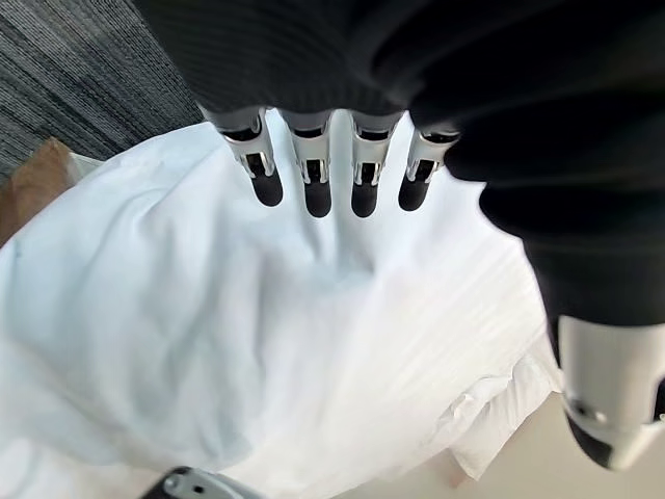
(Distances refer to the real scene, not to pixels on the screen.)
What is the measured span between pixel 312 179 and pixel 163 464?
22.1 centimetres

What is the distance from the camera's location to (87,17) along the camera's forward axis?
1.694ft

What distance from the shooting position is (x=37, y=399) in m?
0.22

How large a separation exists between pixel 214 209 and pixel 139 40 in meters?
0.55

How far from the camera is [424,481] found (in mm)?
1238

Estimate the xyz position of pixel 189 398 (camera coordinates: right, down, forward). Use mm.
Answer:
(-101, 88, 219)

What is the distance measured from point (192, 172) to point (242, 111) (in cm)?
18.2

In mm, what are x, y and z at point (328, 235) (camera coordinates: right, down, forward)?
(-8, -23, 232)

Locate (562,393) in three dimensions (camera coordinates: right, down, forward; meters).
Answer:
(0.051, 0.028, 0.074)

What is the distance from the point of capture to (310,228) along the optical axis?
233mm

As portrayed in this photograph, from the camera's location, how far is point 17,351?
0.737 feet

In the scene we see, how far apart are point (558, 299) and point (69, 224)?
0.32 meters

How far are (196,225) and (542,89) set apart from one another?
0.770ft

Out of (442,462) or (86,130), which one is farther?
(442,462)

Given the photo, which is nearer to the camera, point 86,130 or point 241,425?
point 241,425

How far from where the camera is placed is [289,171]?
24.0 centimetres

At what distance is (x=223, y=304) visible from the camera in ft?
0.73

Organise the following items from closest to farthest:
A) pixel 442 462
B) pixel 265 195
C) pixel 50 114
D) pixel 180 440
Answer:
pixel 265 195
pixel 180 440
pixel 50 114
pixel 442 462

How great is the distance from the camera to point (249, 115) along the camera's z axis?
0.10m

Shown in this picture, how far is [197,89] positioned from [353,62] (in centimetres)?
3.9

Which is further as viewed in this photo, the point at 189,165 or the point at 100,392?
the point at 189,165

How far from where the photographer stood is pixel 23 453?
0.21 m

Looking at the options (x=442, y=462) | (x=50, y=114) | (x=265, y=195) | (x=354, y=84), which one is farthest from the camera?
(x=442, y=462)
